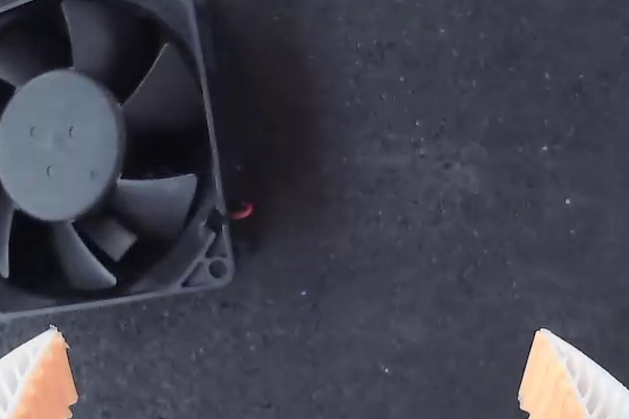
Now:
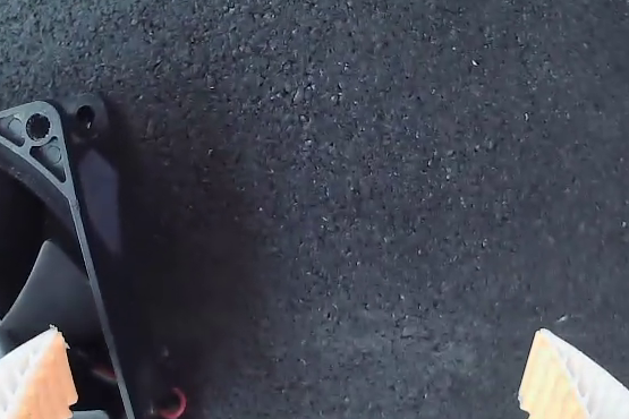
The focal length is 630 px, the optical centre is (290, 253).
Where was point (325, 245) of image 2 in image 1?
[360, 81]
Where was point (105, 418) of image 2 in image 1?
[194, 182]
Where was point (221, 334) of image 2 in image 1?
[281, 153]
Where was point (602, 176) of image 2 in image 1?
[558, 41]
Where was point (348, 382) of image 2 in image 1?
[381, 195]
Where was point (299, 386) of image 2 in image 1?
[344, 199]
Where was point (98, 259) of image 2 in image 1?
[205, 50]
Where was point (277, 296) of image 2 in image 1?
[324, 121]
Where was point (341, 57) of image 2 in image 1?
out of view
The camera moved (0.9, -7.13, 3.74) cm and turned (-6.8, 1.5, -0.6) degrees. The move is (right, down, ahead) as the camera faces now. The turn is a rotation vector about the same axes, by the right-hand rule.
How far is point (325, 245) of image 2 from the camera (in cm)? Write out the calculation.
In image 1: (360, 81)
Lens distortion: too large to triangulate
Depth by eye ≈ 13.9 cm
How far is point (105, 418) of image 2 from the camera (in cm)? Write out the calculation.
In image 1: (194, 182)
Lens distortion: too large to triangulate
Depth by eye ≈ 11.9 cm
